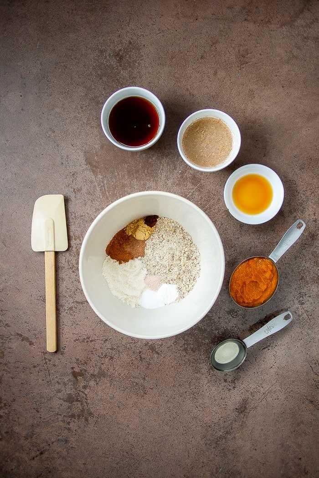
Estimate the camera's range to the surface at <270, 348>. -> 25.4in
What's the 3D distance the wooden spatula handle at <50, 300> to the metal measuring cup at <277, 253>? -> 14.3in
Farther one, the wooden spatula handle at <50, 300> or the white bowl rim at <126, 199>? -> the wooden spatula handle
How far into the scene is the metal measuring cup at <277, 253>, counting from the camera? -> 24.5in
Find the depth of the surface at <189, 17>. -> 24.8in
